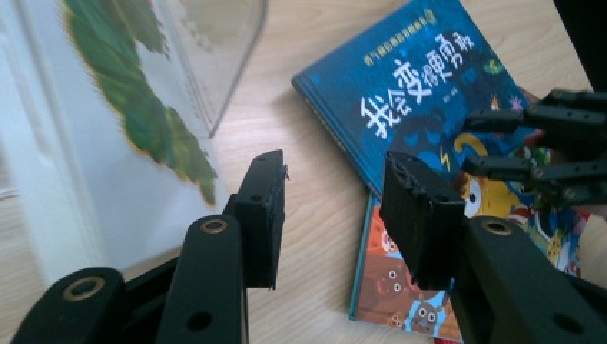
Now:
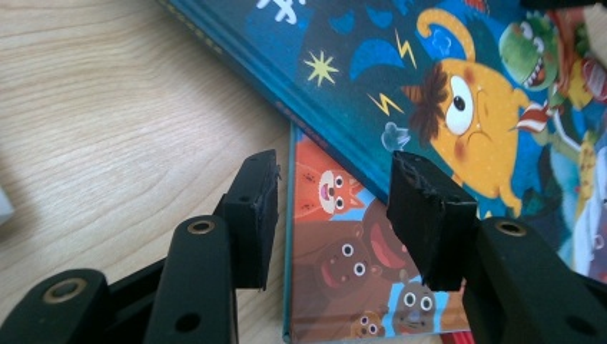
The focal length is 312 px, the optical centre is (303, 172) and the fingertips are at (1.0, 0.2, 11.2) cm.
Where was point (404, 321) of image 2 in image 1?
[417, 324]
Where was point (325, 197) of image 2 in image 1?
[385, 241]
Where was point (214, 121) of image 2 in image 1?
[326, 182]
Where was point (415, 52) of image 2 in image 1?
[450, 161]
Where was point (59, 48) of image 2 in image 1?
[255, 128]
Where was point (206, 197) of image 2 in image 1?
[316, 227]
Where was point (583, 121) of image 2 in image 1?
[556, 220]
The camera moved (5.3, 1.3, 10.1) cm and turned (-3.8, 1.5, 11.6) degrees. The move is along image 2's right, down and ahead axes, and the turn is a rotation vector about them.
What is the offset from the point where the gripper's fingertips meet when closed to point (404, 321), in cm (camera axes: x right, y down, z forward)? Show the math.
Match in image 1: (417, 324)
Lens distortion: small
Without the rotation = (417, 324) rotated by (3.8, -1.5, -11.6) degrees = (430, 274)
Shift in y = 274 − 321 = -47 px
Pixels from centre = 274 − 172 = 102 px
Depth = (focal length × move down − pixels from centre × move ahead) ÷ shift = (312 × 1.3 − 102 × 10.1) ÷ (-47) = (405.6 − 1030.2) ÷ (-47) = -624.6 ÷ (-47) = 13.3 cm
Right of the camera = (x − centre x) × depth ÷ focal length = (404 − 303) × 13.3 ÷ 312 = 4.3 cm
Down from the camera = (y − centre y) × depth ÷ focal length = (321 − 172) × 13.3 ÷ 312 = 6.4 cm
Offset = (right, down, depth) − fingertips = (4.3, 6.4, 13.3) − (1.0, 0.2, 11.2) = (3.3, 6.2, 2.1) cm
Is that point where the fingertips would close? no
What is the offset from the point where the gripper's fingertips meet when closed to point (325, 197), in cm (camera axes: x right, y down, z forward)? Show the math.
Match in image 1: (385, 241)
Lens distortion: small
Without the rotation = (385, 241) rotated by (3.8, -1.5, -11.6) degrees = (385, 203)
Shift in x = 385 − 325 = 60 px
Pixels from centre = 385 − 303 = 82 px
Depth = (focal length × move right − pixels from centre × move ahead) ÷ shift = (312 × 5.3 − 82 × 10.1) ÷ 60 = (1653.6 − 828.2) ÷ 60 = 825.4 ÷ 60 = 13.8 cm
Right of the camera = (x − centre x) × depth ÷ focal length = (325 − 303) × 13.8 ÷ 312 = 1.0 cm
Down from the camera = (y − centre y) × depth ÷ focal length = (197 − 172) × 13.8 ÷ 312 = 1.1 cm
Offset = (right, down, depth) − fingertips = (1.0, 1.1, 13.8) − (1.0, 0.2, 11.2) = (0.0, 0.9, 2.6) cm
Is that point where the fingertips would close? no
